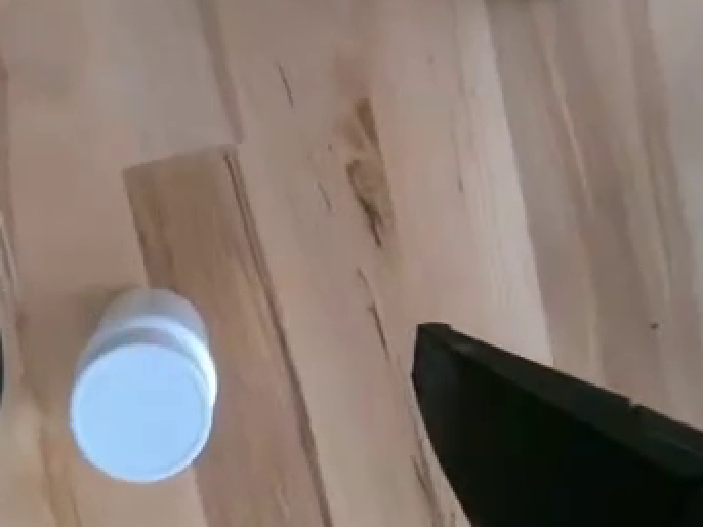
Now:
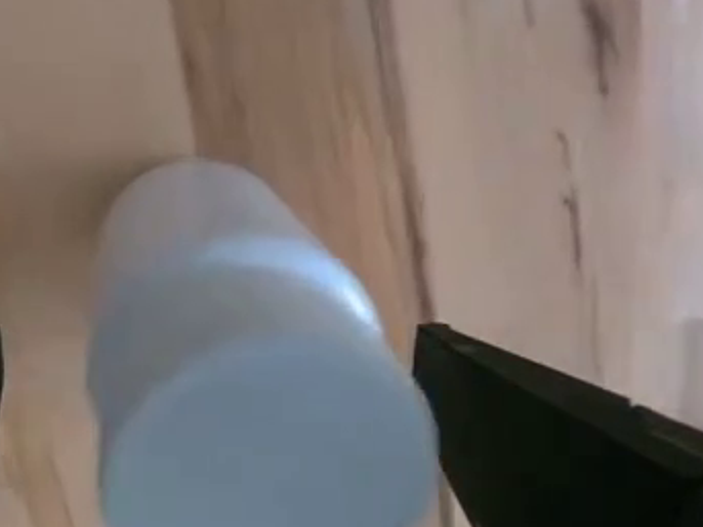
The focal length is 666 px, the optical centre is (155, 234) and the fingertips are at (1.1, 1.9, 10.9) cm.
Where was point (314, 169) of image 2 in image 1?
[215, 292]
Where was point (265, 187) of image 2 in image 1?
[186, 302]
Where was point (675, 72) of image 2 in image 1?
[420, 233]
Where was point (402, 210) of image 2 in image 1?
[270, 316]
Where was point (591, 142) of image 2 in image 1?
[378, 274]
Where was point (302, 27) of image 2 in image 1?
[202, 217]
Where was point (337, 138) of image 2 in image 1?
[227, 276]
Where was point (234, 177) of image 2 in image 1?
[167, 295]
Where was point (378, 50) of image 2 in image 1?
[246, 229]
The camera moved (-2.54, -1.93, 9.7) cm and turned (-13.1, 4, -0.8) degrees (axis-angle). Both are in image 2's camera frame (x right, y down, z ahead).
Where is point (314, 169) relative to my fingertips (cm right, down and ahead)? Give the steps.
In image 1: (215, 292)
Lens distortion: small
Without the rotation = (215, 292) rotated by (13.1, -4, 0.8) degrees = (169, 139)
Disparity in x = 169 − 314 = -145 px
Pixels from centre = 169 − 155 = 14 px
Depth = (focal length × move right − pixels from centre × move ahead) ÷ disparity = (666 × (-2.54) − 14 × 9.7) ÷ (-145) = (-1691.64 − 135.8) ÷ (-145) = -1827.44 ÷ (-145) = 12.6 cm
Right of the camera = (x − centre x) × depth ÷ focal length = (314 − 155) × 12.6 ÷ 666 = 3.0 cm
Down from the camera = (y − centre y) × depth ÷ focal length = (169 − 234) × 12.6 ÷ 666 = -1.2 cm
Offset = (right, down, depth) − fingertips = (3.0, -1.2, 12.6) − (1.1, 1.9, 10.9) = (1.9, -3.1, 1.7) cm
Would the fingertips close on that exact spot? no
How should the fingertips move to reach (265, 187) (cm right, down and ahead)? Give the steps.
In image 1: (186, 302)
Lens distortion: small
Without the rotation = (186, 302) rotated by (13.1, -4, 0.8) degrees = (139, 149)
Disparity in x = 139 − 265 = -126 px
Pixels from centre = 139 − 155 = -16 px
Depth = (focal length × move right − pixels from centre × move ahead) ÷ disparity = (666 × (-2.54) − (-16) × 9.7) ÷ (-126) = (-1691.64 − (-155.2)) ÷ (-126) = -1536.44 ÷ (-126) = 12.2 cm
Right of the camera = (x − centre x) × depth ÷ focal length = (265 − 155) × 12.2 ÷ 666 = 2.0 cm
Down from the camera = (y − centre y) × depth ÷ focal length = (187 − 234) × 12.2 ÷ 666 = -0.9 cm
Offset = (right, down, depth) − fingertips = (2.0, -0.9, 12.2) − (1.1, 1.9, 10.9) = (0.9, -2.8, 1.3) cm
Would the fingertips close on that exact spot? no
